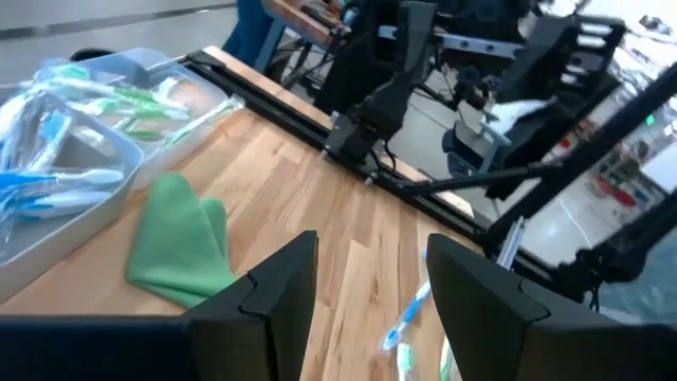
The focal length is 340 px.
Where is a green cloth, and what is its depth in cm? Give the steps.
Position in the image: (180, 260)
Edge pixels: (170, 300), (204, 199)
Apparent span = √((204 - 170)² + (300 - 199)²) = 107 px
Physical span ≈ 12.2 cm
Depth = focal length · physical span / apparent span = 340 · 12.2 / 107 = 38.8 cm
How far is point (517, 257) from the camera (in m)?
0.837
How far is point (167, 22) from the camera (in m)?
2.839
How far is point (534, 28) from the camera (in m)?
0.241
